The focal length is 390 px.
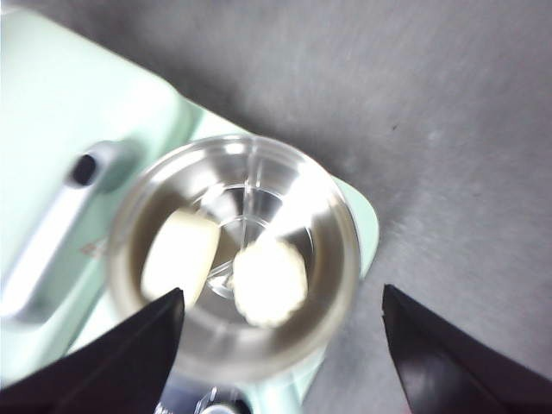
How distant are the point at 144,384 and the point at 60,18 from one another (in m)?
0.425

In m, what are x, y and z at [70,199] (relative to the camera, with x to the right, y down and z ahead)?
(-0.135, -0.004, 0.248)

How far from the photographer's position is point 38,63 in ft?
0.965

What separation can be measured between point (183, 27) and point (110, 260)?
268 mm

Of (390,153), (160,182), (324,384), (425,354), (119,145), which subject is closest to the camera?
(425,354)

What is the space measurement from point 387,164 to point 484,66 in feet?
0.467

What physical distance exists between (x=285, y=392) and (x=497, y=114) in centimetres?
33.2

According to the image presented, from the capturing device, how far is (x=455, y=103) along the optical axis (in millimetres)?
393

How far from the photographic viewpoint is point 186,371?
23.3 centimetres

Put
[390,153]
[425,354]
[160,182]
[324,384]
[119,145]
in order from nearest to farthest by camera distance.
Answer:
1. [425,354]
2. [160,182]
3. [119,145]
4. [324,384]
5. [390,153]

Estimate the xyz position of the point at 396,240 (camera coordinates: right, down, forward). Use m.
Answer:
(0.110, 0.033, 0.379)

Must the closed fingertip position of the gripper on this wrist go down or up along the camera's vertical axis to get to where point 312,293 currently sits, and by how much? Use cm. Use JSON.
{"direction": "down", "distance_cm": 2.8}

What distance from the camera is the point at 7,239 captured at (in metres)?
0.276

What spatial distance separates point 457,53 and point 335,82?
0.128 m

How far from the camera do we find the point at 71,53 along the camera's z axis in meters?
0.294

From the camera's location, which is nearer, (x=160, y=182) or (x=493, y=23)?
(x=160, y=182)

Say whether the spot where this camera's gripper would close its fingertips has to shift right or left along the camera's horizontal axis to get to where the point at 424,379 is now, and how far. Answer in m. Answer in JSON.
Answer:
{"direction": "right", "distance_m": 0.033}

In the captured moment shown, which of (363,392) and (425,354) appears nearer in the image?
(425,354)

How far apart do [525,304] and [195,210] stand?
12.76 inches

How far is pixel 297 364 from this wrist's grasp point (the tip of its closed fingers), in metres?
0.125

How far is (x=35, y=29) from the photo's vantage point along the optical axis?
0.297m

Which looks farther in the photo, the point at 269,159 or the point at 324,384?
the point at 324,384

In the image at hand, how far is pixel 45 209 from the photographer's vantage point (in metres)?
0.248

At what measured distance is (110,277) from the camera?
0.230 meters

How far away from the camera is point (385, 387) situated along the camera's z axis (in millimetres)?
365

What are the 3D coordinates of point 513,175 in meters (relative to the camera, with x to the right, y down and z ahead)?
(0.228, -0.030, 0.387)

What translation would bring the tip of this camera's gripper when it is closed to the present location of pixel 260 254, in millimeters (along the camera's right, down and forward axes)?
(-16, 3, 141)
